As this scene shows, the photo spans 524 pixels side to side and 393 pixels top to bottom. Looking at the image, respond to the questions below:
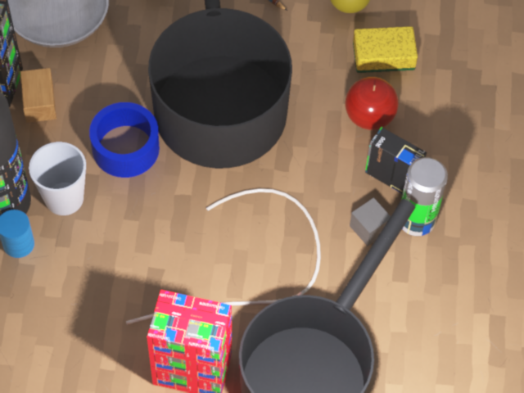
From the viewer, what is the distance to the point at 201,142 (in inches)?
78.62

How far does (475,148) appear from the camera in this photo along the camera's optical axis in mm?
2081

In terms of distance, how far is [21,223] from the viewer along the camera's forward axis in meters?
1.940

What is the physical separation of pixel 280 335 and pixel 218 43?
1.508 feet

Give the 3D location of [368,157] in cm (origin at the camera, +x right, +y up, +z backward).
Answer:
(14.8, 5.4, -201.9)

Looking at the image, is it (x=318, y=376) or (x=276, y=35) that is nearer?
(x=318, y=376)

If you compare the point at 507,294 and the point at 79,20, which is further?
the point at 79,20

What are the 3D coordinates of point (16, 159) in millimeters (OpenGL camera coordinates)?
(-323, 49, -1901)

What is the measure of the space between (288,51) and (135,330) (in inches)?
17.37

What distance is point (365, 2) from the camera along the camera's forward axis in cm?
215.9

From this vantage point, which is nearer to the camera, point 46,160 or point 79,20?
point 46,160

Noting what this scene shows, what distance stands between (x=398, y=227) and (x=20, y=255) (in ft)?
1.697

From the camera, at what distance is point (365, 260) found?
187.2 centimetres

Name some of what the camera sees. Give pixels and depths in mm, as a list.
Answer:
- pot [220, 86]: 2119 mm

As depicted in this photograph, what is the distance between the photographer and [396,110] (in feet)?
6.765

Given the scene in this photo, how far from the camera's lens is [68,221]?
79.15 inches

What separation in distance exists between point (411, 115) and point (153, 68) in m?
0.383

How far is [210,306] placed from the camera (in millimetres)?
1777
